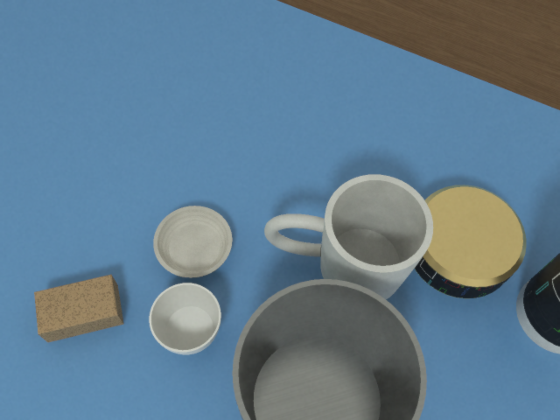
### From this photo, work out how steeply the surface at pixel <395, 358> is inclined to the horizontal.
87 degrees.

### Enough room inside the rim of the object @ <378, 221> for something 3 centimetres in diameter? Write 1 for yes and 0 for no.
1

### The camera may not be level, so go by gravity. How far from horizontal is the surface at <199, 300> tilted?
75 degrees.

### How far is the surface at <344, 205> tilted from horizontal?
88 degrees.

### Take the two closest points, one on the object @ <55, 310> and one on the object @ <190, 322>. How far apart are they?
3 centimetres.

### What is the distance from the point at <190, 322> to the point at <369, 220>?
16 centimetres.

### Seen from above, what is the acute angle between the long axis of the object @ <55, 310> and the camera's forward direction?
72 degrees.

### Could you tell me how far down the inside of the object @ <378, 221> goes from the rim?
7 centimetres.

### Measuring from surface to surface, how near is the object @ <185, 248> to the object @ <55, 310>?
3 centimetres.

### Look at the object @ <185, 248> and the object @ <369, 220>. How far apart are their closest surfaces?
3 centimetres.

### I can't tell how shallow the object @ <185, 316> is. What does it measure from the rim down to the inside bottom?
3 centimetres.

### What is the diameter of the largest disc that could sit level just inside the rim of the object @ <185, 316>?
5 centimetres.

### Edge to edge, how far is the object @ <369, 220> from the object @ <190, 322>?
6 centimetres.

